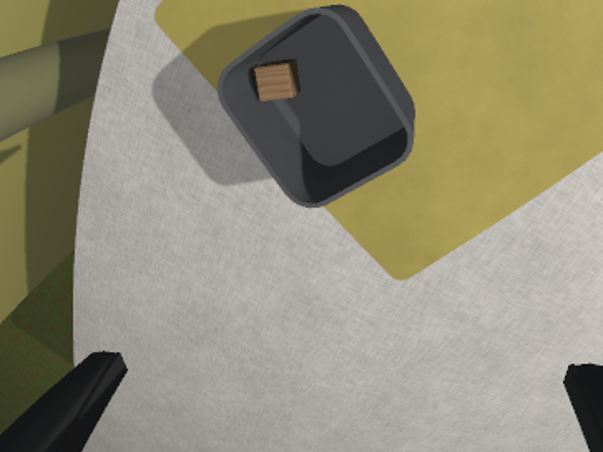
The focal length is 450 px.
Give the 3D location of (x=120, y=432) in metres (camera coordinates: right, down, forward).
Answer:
(-0.280, 0.302, 0.592)

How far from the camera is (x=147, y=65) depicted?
305 millimetres

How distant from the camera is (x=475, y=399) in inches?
15.49

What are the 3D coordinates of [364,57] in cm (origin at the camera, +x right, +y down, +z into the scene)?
(2.9, -8.3, 21.0)

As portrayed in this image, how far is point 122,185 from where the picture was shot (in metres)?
0.362

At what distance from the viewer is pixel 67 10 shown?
25.58 inches

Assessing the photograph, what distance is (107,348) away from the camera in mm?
484

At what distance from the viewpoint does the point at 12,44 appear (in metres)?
0.567

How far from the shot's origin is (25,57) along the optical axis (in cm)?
42.9

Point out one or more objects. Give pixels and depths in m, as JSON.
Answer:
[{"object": "block", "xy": [278, 80], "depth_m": 0.263}, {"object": "bin", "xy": [326, 110], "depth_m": 0.287}]

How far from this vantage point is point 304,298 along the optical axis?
0.373m
